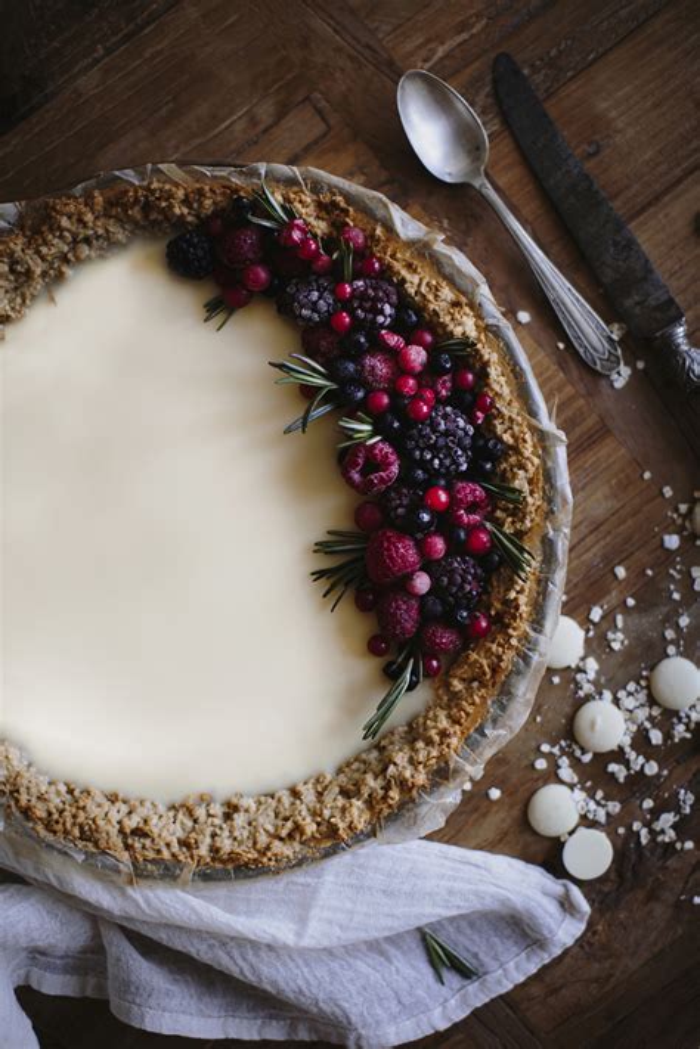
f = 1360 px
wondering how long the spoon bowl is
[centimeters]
5.3
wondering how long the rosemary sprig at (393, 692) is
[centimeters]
3.6
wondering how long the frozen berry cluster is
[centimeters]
18.0
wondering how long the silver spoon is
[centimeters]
14.5
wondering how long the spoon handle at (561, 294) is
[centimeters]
9.4
